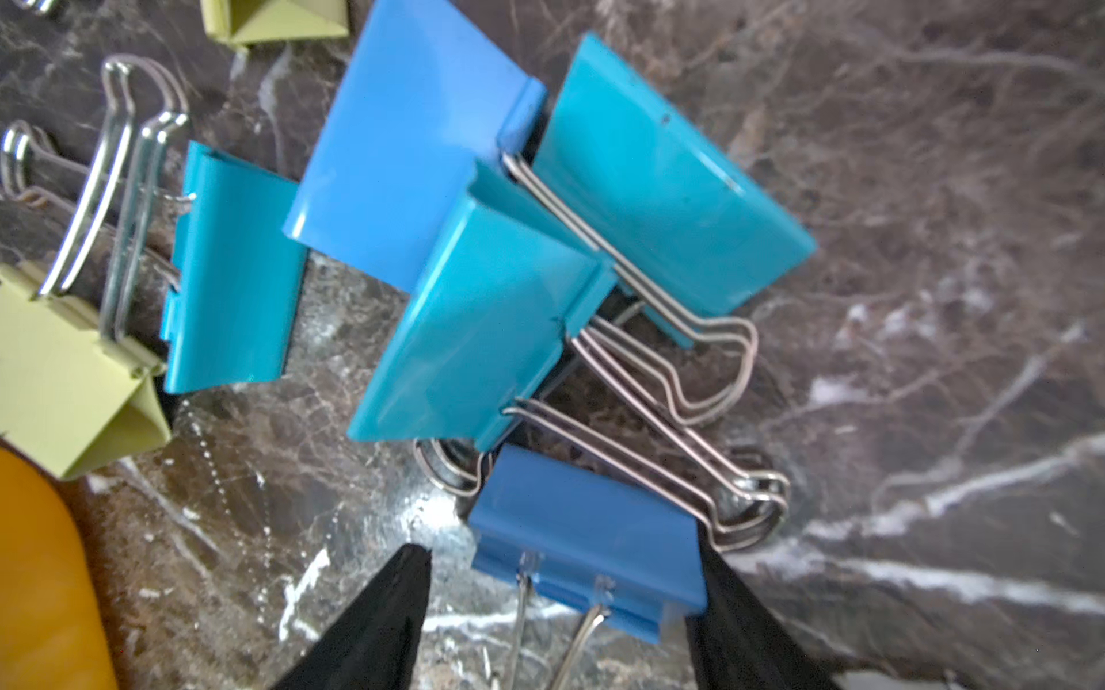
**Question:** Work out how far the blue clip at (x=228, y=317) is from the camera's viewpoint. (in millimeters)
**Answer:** 91

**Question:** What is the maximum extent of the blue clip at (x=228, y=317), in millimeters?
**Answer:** 50

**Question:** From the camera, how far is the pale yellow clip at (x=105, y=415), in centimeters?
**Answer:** 9.9

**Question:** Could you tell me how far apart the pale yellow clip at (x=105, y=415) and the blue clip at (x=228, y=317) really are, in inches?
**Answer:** 1.8

